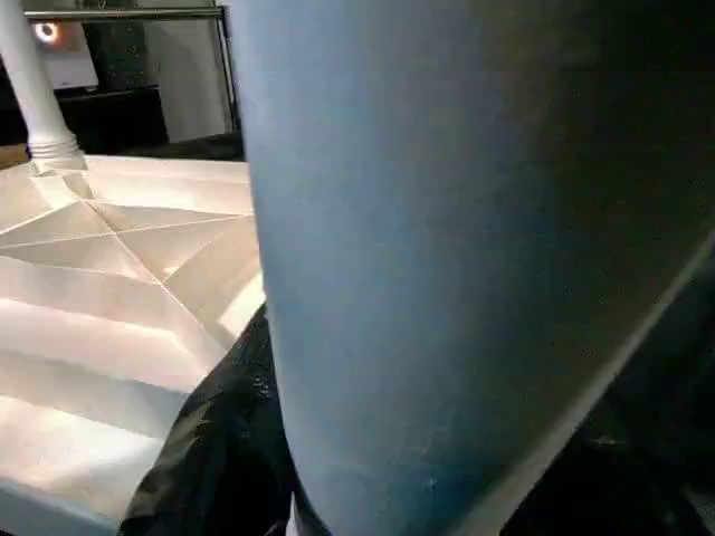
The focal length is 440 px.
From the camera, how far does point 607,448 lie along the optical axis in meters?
0.06

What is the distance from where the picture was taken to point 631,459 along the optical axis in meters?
0.06

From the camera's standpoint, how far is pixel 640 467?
2.39 inches

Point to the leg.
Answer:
(447, 257)
